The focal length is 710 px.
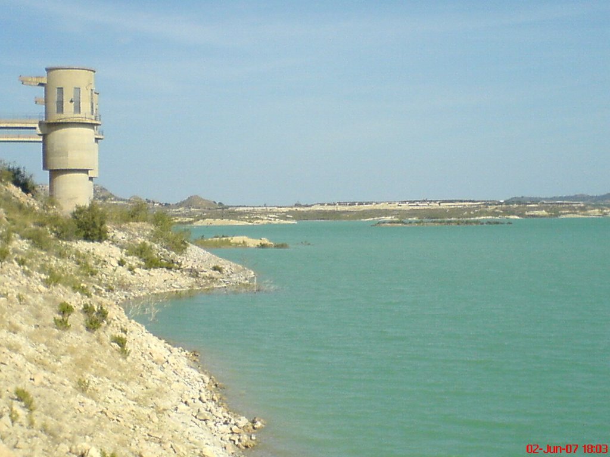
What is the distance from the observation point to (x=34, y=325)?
1204cm

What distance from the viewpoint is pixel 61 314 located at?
513 inches

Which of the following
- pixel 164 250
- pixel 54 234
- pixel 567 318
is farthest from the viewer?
pixel 164 250

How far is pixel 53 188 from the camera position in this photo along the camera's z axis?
107ft

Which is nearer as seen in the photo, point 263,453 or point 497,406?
point 263,453

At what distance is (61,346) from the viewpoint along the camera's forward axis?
11.8m

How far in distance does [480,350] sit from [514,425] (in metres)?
5.68

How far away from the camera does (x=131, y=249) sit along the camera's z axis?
31.2 metres

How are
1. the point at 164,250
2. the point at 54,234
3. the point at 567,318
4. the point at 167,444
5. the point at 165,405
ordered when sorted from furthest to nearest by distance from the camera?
the point at 164,250 > the point at 54,234 > the point at 567,318 > the point at 165,405 > the point at 167,444

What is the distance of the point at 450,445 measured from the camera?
11305 millimetres

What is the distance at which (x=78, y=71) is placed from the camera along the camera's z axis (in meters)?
32.0

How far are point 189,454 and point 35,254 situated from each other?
9.22m

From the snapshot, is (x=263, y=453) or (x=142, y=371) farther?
(x=142, y=371)

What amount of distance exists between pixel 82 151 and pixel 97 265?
23.5 feet

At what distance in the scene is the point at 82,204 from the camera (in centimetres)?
3206

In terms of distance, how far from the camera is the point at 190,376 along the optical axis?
559 inches

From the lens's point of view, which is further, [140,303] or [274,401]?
[140,303]

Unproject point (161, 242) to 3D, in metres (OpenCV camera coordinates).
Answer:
(-6.97, 0.68, 34.44)

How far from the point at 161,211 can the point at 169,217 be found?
131 cm

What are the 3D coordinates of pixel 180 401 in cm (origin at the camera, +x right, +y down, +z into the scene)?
(-214, 298, 1221)

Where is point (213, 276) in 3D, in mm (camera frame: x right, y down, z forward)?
(-4150, 2204, 32250)

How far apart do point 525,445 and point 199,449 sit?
512 centimetres

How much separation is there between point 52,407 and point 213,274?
23566mm
